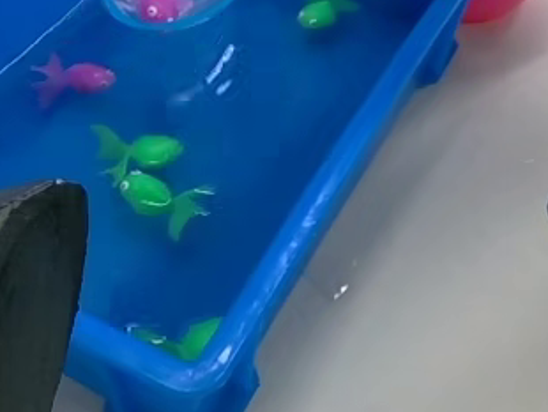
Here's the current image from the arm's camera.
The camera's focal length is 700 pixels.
Where along the depth axis is the spot at pixel (128,121), counting from the camera, in centimeters? Number only. 32.4
what is distance of the spot at pixel (55,331) to the camera
(in centimeters) Number only. 8.4
I'd like the distance from the camera to the spot at pixel (75,190). (in centimeters) Number only. 9.4
Judging by depth only, is the spot at pixel (432,409) nearer to the viewer than the spot at pixel (287,48)? yes
How far away does the spot at pixel (451,32) sit from the point where this was shot, in centimeters? Number only. 34.9
depth from camera for the spot at pixel (30,278)
(in centimeters) Number only. 7.4
